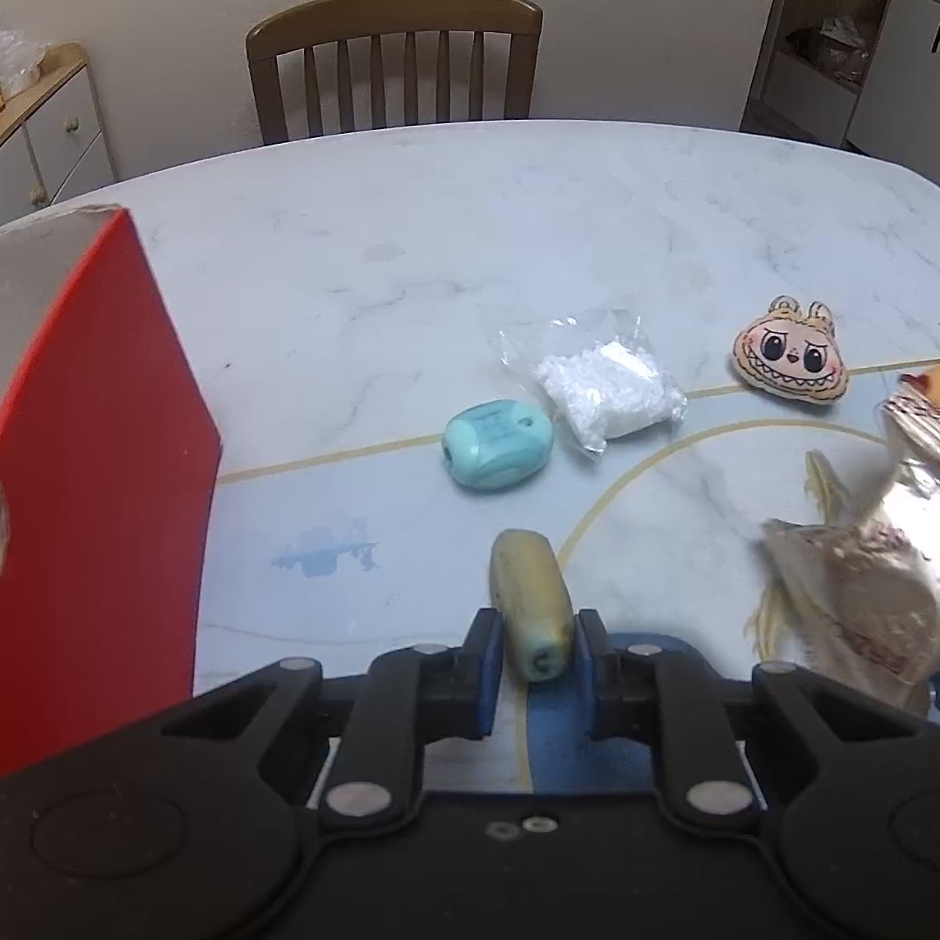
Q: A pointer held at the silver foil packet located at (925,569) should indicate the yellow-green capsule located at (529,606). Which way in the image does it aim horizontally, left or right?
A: left
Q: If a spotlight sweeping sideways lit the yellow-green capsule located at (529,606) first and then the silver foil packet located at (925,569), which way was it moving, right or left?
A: right
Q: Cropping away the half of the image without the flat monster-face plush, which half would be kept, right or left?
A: right
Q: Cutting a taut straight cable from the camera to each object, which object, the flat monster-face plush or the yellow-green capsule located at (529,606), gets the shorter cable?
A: the yellow-green capsule
